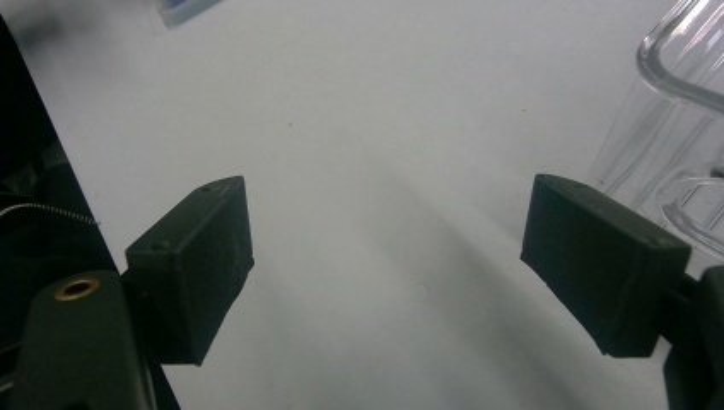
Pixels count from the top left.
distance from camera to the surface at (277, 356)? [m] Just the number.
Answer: 0.143
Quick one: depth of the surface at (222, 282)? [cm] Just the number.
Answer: 8.5
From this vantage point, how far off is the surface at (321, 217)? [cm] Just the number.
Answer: 16.3
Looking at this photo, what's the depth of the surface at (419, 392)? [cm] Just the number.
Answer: 12.4
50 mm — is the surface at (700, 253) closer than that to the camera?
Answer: no
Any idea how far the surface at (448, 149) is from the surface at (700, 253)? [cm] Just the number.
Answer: 9.1
